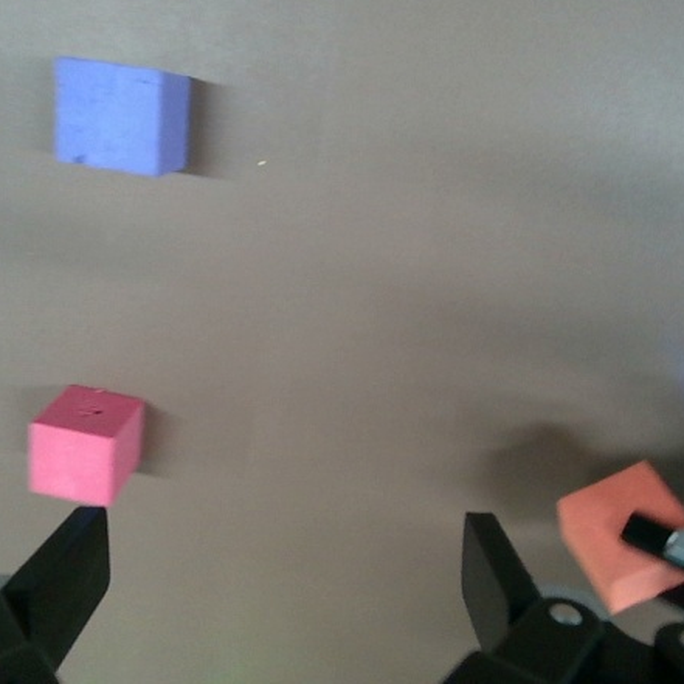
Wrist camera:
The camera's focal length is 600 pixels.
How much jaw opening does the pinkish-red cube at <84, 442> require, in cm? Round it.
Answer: 9
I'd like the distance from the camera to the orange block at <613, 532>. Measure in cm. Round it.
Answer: 38
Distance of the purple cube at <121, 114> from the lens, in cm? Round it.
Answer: 34
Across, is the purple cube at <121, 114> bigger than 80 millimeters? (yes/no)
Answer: no
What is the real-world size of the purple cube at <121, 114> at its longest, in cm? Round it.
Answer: 8
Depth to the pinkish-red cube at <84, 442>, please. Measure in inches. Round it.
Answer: 16
